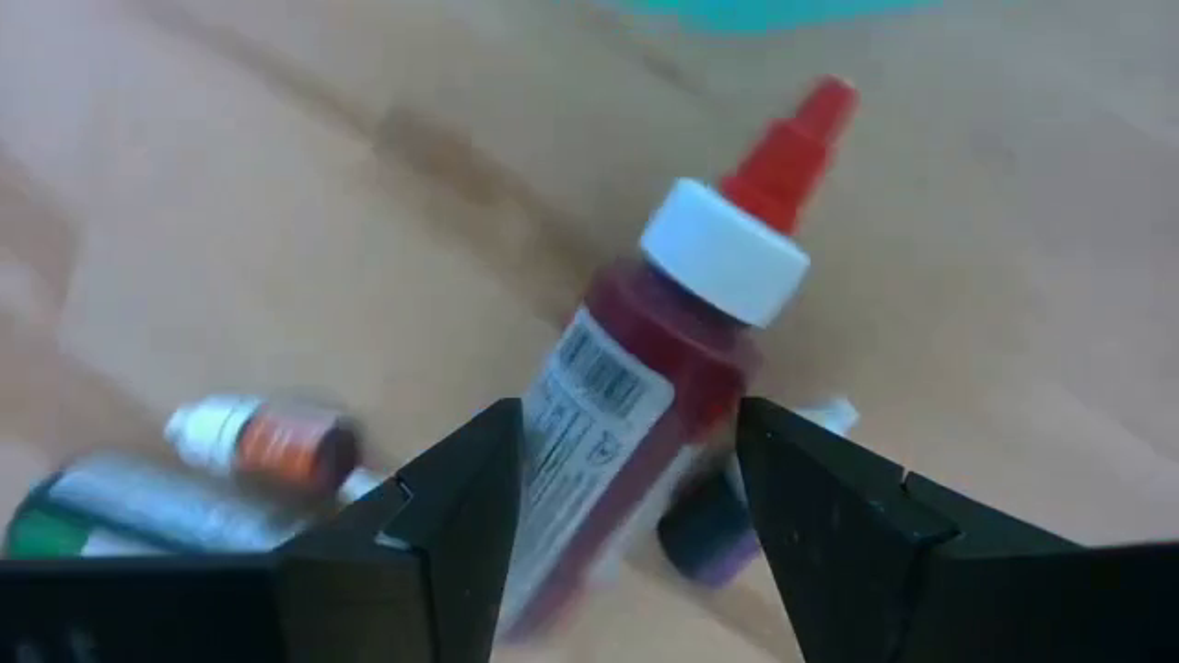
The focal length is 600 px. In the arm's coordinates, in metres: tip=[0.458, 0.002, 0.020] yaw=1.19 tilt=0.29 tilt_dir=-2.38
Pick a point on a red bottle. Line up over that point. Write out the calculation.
Red bottle: pixel (634, 398)
Going straight down, the gripper lands at: (646, 433)
Error right in the image ≈ 0.001 m
Error up in the image ≈ 0.013 m
Image right, in the arm's axes = (cos(yaw), sin(yaw)) = (cos(1.19), sin(1.19)) = (0.372, 0.928)
Image up, in the arm's axes = (-sin(yaw), cos(yaw)) = (-0.928, 0.372)
Move = error right × image right + error up × image up = 0.001 × (0.372, 0.928) + 0.013 × (-0.928, 0.372) = (-0.012, 0.006) m
New position = tip + move = (0.458, 0.002) + (-0.012, 0.006) = (0.446, 0.008) m
Length of the move = √((-0.012)² + 0.006²) = 0.013 m
Already lined up (within 0.02 m)? 0.013 < 0.02, so yes
